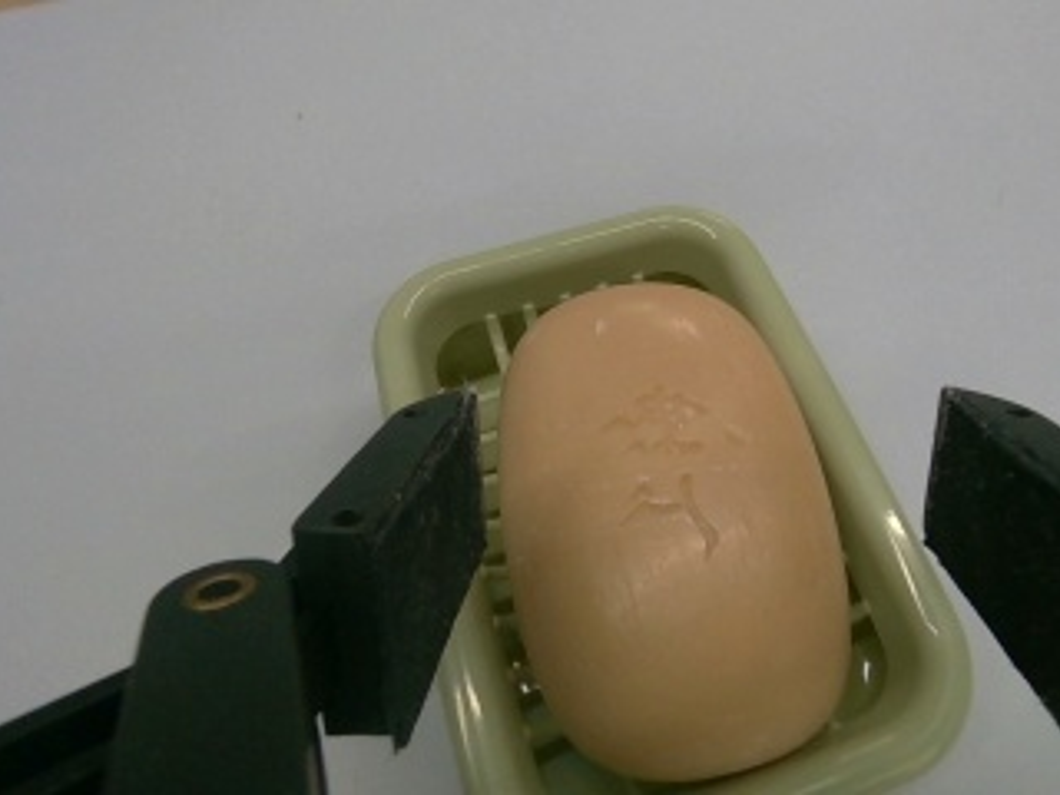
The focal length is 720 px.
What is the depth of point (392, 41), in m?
0.240
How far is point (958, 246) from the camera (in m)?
0.198
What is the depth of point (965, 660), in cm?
11.6
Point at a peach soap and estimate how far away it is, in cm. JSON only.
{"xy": [674, 534], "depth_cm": 10.9}
